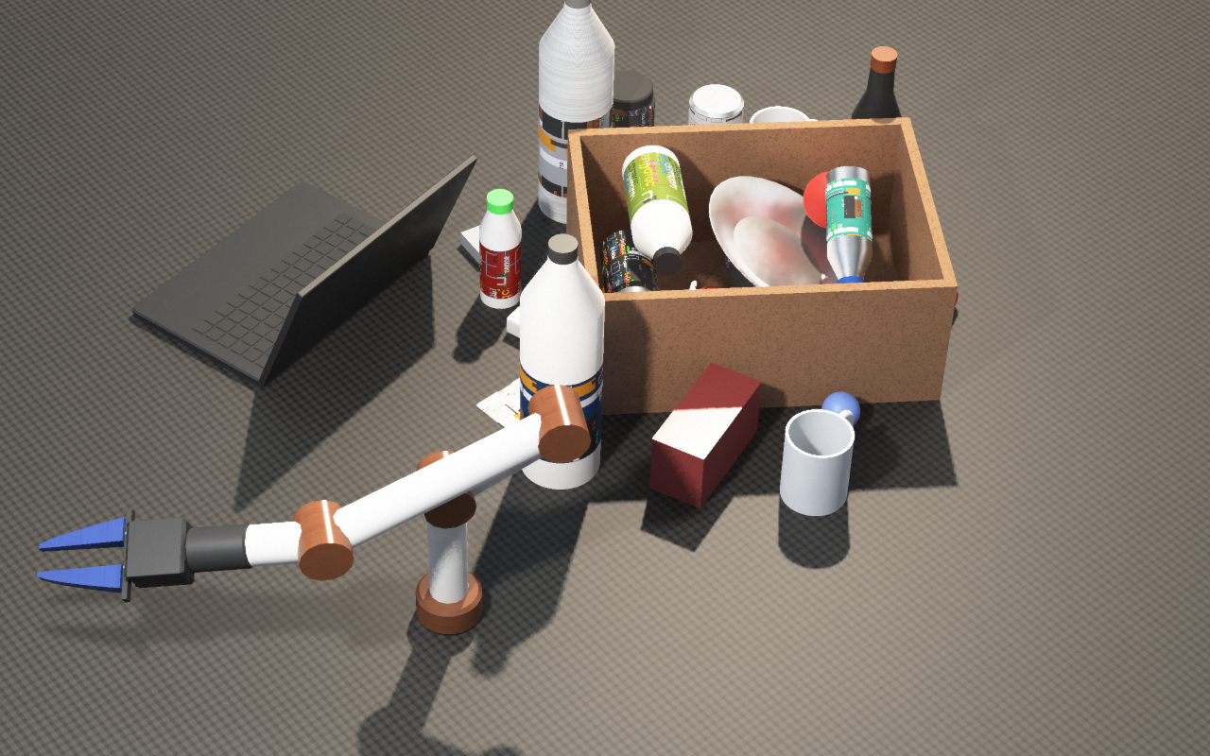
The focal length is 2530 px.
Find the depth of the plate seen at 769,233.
In this image, the depth of the plate seen at 769,233 is roughly 2.90 metres.
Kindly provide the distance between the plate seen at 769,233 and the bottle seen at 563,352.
The direct distance between the plate seen at 769,233 and the bottle seen at 563,352 works out to 0.41 metres.
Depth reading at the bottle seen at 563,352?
Seen from the camera, the bottle seen at 563,352 lies at a depth of 2.60 metres.
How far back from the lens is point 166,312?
The distance between the lens and point 166,312 is 2.91 metres.
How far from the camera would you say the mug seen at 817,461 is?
The photo places the mug seen at 817,461 at a depth of 2.66 metres.
